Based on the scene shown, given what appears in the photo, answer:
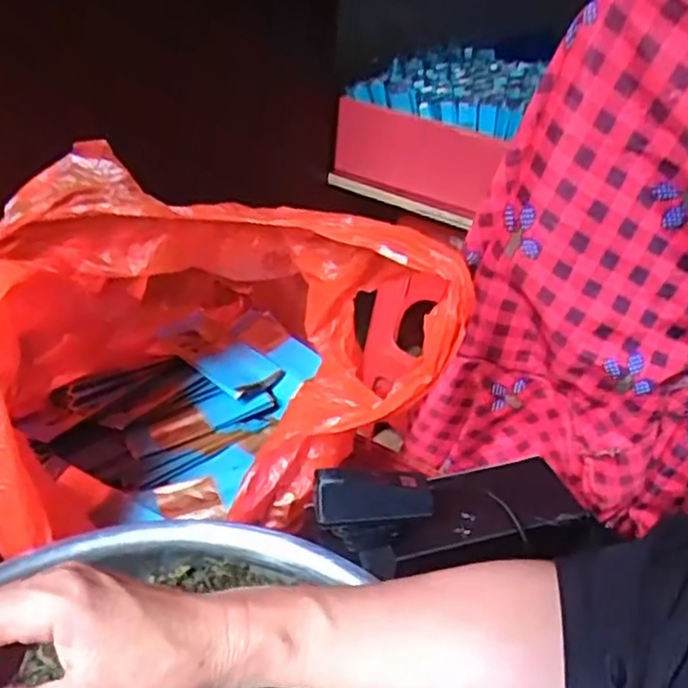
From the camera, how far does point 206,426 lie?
0.60 m

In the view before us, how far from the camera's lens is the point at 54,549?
0.41 m

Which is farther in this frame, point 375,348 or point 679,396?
point 375,348

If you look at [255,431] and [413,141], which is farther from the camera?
[413,141]

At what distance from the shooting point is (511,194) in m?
0.46

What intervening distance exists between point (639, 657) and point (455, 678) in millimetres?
87

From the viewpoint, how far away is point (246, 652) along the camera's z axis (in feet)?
0.96

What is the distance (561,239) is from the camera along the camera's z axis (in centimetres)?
43.4

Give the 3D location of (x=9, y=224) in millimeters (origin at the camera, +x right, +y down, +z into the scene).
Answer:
(-203, -71, 436)

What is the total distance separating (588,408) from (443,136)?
1.838 ft

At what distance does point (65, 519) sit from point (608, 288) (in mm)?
382

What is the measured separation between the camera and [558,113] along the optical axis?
40.6 centimetres

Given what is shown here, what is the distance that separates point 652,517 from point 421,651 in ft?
0.90

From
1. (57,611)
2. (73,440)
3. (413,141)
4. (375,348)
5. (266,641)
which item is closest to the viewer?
(57,611)

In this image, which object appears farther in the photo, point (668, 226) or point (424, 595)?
point (668, 226)

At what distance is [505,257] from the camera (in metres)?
0.46

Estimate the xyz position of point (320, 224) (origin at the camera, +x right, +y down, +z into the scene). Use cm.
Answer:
(-1.5, -7.3, 45.2)

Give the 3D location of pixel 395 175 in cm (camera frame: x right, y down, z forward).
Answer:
(7.1, -23.0, 101.8)

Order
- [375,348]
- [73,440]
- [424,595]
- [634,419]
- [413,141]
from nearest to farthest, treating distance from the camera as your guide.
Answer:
[424,595], [634,419], [73,440], [413,141], [375,348]

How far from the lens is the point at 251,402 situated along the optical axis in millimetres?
616

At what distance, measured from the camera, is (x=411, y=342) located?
4.210 feet

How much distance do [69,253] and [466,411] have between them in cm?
32.4

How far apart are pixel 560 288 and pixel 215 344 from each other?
1.106 ft
